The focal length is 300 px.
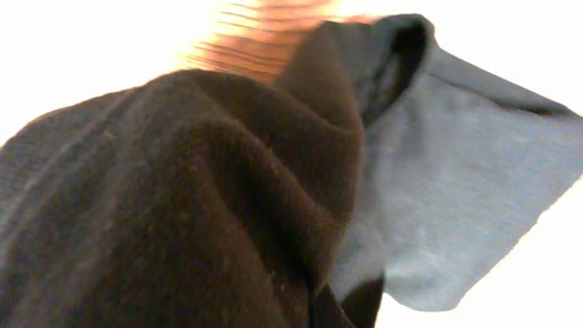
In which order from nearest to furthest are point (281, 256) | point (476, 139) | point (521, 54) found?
point (281, 256) → point (521, 54) → point (476, 139)

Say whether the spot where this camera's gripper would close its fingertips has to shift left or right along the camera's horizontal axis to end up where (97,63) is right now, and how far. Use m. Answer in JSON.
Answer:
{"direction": "left", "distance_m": 0.163}

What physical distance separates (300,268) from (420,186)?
178mm

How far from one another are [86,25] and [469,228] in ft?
1.124

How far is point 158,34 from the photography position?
0.223 m

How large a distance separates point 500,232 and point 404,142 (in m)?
0.109

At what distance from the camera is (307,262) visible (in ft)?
0.259

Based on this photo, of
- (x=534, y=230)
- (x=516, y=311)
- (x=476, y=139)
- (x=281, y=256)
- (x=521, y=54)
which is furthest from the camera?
(x=516, y=311)

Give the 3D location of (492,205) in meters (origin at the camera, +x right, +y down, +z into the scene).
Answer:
(0.154, 0.031, 0.226)

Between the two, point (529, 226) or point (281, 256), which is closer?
point (281, 256)

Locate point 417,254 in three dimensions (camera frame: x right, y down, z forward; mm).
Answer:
(103, 74, 243)

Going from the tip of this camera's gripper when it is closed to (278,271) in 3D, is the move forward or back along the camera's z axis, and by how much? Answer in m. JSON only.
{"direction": "back", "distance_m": 0.019}

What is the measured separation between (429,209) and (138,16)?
267 mm

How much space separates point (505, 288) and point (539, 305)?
37 mm

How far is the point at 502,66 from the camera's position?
0.191 metres

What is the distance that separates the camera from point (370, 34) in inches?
7.73

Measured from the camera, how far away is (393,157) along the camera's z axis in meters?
0.226

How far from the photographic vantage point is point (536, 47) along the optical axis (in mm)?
183

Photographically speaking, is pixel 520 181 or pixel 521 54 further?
pixel 520 181

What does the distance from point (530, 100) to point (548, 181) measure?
0.065m

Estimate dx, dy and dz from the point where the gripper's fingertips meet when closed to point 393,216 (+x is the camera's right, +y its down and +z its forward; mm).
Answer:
(81, 7, 141)

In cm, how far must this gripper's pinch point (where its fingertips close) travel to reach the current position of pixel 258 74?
16.5

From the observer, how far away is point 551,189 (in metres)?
0.217

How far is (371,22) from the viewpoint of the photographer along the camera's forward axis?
0.636ft

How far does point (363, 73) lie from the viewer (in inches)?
8.05

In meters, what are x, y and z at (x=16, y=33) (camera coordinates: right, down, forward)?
(-0.232, -0.111, 0.247)
